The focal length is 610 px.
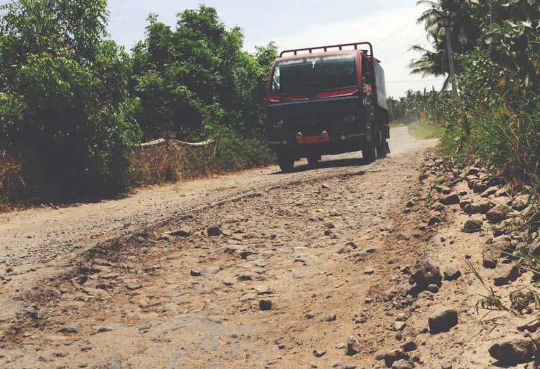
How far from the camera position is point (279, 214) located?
6.91 m

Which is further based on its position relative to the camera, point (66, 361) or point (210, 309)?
point (210, 309)

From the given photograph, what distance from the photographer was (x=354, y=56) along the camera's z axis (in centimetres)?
1235

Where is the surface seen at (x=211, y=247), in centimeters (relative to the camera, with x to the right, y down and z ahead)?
(-57, 61, 587)

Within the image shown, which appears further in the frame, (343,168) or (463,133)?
(343,168)

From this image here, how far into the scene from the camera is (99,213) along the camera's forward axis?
27.9 ft

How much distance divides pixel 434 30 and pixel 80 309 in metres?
46.4

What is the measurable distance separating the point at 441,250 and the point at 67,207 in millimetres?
7241

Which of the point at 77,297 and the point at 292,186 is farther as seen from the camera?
the point at 292,186

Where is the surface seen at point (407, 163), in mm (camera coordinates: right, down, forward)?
(2366, -368, 10477)

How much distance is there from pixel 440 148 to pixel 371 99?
9.67 feet

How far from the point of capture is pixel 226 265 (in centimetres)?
528

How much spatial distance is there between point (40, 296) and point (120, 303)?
0.58 m

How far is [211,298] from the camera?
4438 mm

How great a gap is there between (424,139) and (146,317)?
24460 millimetres

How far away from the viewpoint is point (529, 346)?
2379 millimetres

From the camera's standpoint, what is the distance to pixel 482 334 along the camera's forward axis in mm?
2656

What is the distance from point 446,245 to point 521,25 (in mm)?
1486

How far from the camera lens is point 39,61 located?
10375mm

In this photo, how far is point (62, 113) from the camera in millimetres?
10758

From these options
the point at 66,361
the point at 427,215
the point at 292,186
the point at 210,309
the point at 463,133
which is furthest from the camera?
the point at 292,186

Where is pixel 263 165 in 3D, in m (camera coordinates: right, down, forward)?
(-0.18, -0.55, 17.22)

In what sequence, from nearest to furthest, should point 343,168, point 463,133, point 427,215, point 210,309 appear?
point 210,309
point 427,215
point 463,133
point 343,168
